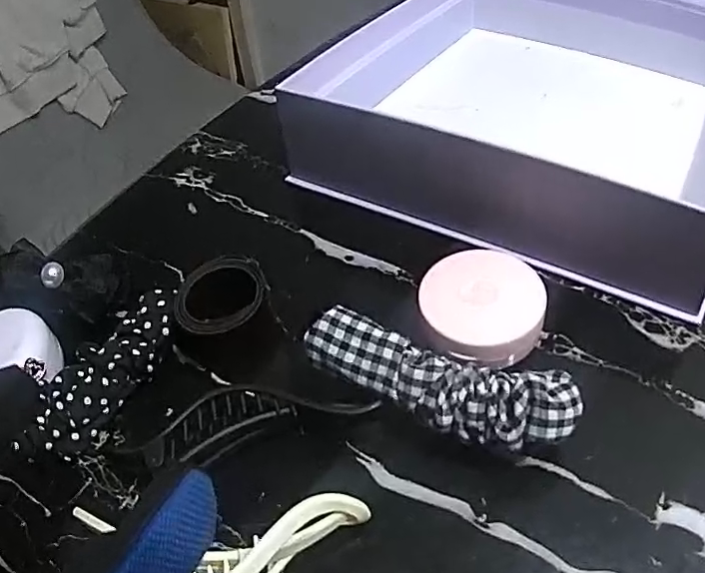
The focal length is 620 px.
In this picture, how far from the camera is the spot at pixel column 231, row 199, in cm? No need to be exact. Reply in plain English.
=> In camera coordinates, the spot at pixel column 231, row 199 has a depth of 33 centimetres.
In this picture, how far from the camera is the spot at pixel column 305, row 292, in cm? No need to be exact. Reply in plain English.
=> In camera coordinates, the spot at pixel column 305, row 292 has a depth of 28 centimetres.
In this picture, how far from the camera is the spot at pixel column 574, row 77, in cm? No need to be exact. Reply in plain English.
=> In camera coordinates, the spot at pixel column 574, row 77 has a depth of 38 centimetres.
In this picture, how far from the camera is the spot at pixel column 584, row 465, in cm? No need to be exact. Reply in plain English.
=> In camera coordinates, the spot at pixel column 584, row 465 has a depth of 20 centimetres.
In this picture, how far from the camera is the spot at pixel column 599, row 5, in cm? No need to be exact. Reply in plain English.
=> In camera coordinates, the spot at pixel column 599, row 5 has a depth of 37 centimetres.
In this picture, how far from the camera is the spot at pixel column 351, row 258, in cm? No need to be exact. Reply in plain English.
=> In camera coordinates, the spot at pixel column 351, row 258 has a depth of 29 centimetres.
